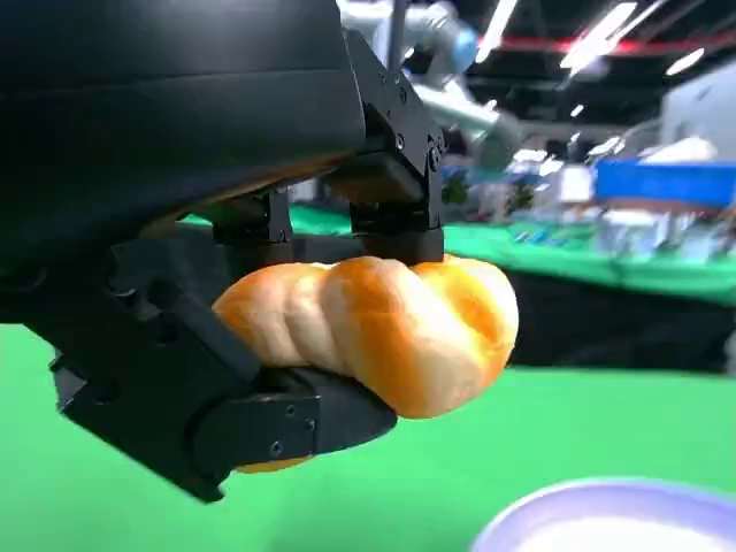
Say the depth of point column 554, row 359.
81.9cm
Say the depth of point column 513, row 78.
503.1cm
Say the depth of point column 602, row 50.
485.2cm
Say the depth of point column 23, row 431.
29.7cm
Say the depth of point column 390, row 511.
23.8cm
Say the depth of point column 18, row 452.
27.4cm
